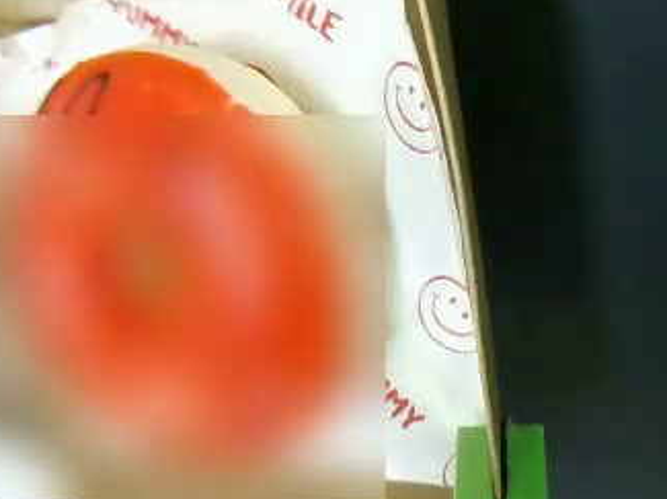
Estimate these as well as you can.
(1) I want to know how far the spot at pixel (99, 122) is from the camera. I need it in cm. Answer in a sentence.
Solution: The spot at pixel (99, 122) sits about 15.1 cm away.
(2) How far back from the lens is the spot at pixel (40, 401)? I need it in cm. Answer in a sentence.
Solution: The spot at pixel (40, 401) sits about 16.9 cm away.
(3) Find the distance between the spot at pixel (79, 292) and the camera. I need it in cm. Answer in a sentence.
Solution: The camera is 16.1 cm from the spot at pixel (79, 292).
